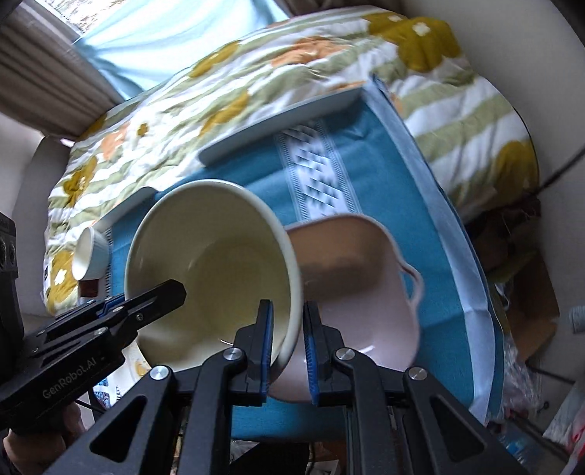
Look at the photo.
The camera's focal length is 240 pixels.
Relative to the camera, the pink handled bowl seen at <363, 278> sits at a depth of 196 mm.
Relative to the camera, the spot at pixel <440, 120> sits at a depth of 408 mm.
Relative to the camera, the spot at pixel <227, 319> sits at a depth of 156 mm.
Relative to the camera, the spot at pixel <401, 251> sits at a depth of 212 mm.
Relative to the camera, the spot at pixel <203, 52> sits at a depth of 865 mm.
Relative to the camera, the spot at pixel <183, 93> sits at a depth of 719 mm.
